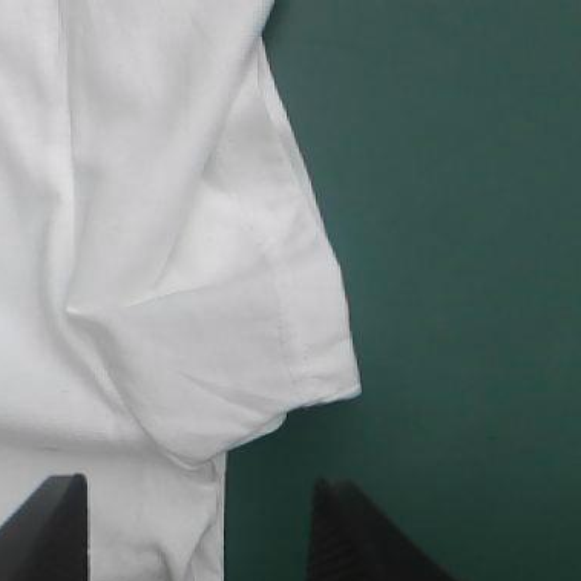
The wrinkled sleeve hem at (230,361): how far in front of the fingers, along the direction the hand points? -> 0.124 m
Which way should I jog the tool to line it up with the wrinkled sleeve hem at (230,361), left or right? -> right
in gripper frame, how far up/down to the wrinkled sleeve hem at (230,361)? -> 0.022 m down
